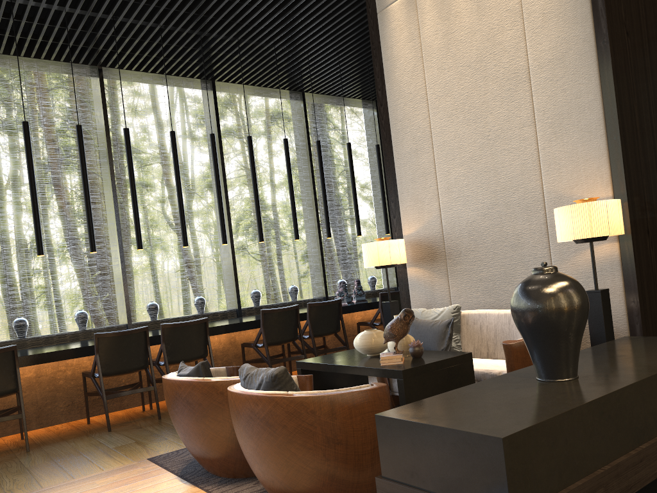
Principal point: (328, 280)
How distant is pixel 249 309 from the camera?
795cm

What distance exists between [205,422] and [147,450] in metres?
1.19

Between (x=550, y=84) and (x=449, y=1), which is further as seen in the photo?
(x=449, y=1)

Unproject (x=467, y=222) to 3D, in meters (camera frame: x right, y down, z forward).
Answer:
(1.11, -0.46, 4.54)

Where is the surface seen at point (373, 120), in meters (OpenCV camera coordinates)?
(0.75, -2.70, 9.58)

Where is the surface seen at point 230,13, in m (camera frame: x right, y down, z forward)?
(-1.04, -2.83, 6.02)

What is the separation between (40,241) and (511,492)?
16.2 ft

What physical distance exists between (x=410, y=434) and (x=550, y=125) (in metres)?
2.78

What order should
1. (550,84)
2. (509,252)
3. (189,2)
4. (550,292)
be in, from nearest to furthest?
(550,292)
(550,84)
(509,252)
(189,2)

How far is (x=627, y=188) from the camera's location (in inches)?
138

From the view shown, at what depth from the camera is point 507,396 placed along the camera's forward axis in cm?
218

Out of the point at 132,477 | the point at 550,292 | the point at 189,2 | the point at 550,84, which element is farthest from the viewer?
the point at 189,2

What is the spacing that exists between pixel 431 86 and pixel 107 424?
389 centimetres

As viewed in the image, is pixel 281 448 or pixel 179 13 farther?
pixel 179 13

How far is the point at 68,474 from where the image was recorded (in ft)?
11.9

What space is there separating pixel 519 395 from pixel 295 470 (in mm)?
968

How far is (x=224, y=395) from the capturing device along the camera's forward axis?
3.03 metres

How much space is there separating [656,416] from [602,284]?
5.33 ft

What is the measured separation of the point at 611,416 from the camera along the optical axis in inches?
80.6

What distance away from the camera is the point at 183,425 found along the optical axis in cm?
314

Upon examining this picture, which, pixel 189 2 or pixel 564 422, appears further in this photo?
pixel 189 2

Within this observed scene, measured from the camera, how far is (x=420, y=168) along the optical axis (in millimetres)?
4891

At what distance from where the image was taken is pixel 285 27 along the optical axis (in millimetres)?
6494
